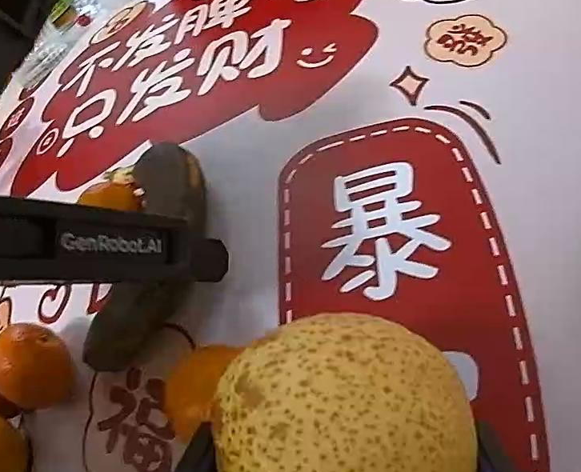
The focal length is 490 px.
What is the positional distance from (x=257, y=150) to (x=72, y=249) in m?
0.169

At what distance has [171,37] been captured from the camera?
410 mm

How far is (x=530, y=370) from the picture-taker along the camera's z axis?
0.151m

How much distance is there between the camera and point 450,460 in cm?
8.3

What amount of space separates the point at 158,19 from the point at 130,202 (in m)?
0.299

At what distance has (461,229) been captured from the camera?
0.193 metres

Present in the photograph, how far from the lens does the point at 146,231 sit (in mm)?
135

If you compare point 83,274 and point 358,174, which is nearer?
point 83,274

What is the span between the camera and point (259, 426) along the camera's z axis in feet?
0.289

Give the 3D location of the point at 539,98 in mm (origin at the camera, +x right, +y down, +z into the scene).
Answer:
(123, -73, 218)

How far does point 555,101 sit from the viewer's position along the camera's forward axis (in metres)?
0.213

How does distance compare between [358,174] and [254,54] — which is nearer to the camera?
[358,174]

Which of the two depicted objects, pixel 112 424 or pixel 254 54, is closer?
pixel 112 424

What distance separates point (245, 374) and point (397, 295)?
0.340 ft

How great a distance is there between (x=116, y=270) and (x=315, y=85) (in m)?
0.197

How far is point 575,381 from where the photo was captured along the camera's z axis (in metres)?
0.142

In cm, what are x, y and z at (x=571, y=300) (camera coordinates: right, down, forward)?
(10.4, 2.2, 15.8)

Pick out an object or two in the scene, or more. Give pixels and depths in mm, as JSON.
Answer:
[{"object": "speckled yellow pear", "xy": [342, 463], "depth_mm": 79}, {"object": "banana", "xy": [171, 186], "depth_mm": 236}]
